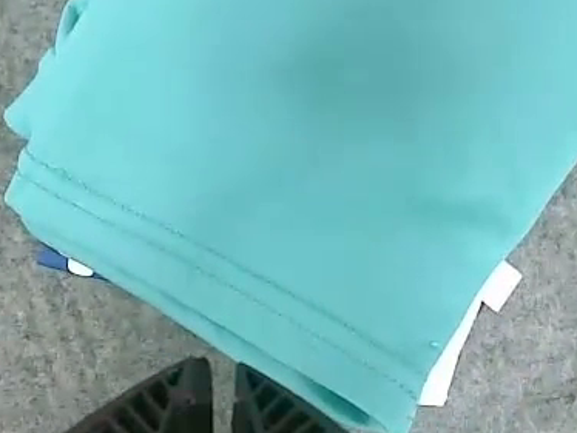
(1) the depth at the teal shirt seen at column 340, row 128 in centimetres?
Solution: about 19.9 centimetres
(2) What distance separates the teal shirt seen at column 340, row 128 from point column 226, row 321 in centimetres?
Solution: about 6.5 centimetres
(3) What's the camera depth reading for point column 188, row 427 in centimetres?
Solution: about 12.0 centimetres
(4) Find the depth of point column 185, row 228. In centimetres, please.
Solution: about 20.1 centimetres
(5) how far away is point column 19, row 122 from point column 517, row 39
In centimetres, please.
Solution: about 14.9 centimetres
